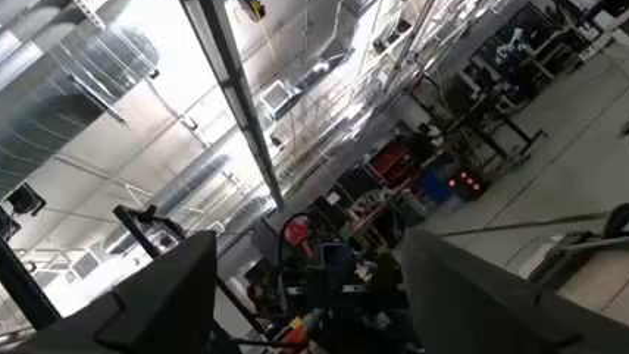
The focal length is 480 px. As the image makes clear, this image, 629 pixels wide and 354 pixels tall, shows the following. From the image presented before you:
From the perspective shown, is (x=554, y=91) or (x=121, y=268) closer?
(x=121, y=268)

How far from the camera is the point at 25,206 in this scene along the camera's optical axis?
361.9 centimetres

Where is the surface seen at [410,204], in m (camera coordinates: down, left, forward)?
(0.344, -1.180, 6.094)

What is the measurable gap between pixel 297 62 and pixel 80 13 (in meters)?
3.35

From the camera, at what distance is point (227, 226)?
555.5 cm

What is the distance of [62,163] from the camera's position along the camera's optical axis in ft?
12.15

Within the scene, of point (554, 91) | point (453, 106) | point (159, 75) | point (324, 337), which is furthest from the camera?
point (554, 91)

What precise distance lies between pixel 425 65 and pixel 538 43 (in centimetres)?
139.4

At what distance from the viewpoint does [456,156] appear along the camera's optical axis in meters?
6.14

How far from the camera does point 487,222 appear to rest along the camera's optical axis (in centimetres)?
506.9

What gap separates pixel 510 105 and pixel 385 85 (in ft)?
5.42

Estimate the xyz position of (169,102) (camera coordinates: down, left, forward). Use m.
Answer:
(-0.627, 1.214, 3.886)

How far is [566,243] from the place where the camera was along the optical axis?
0.81 m

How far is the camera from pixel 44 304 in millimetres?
755

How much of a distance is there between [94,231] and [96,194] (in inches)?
25.36

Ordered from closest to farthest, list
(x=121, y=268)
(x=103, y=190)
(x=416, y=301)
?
(x=416, y=301) → (x=103, y=190) → (x=121, y=268)

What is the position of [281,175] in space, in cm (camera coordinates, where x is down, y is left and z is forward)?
(-2.0, 40.8, 570.1)

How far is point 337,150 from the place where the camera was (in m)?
5.81

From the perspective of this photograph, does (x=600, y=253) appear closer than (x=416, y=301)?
No

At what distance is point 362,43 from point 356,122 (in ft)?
3.00

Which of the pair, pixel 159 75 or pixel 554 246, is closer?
pixel 554 246

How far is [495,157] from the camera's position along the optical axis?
6.35 m

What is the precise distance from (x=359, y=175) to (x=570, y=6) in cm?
277.5
